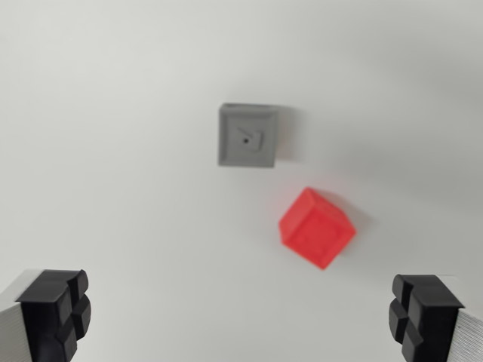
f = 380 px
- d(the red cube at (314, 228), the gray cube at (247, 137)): 11.3 centimetres.
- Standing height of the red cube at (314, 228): 5.6 centimetres.
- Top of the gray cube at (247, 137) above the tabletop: 5.5 centimetres.
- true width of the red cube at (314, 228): 7.0 centimetres.
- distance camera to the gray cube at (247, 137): 35.7 centimetres.
